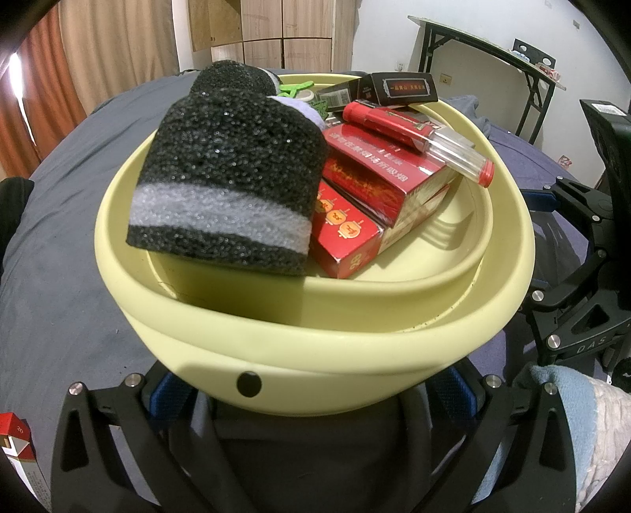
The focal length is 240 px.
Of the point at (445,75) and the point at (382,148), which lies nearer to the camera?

The point at (382,148).

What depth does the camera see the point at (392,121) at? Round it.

Roughly 3in.

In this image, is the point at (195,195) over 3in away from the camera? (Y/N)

N.

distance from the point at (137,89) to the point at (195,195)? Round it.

Roughly 22in.

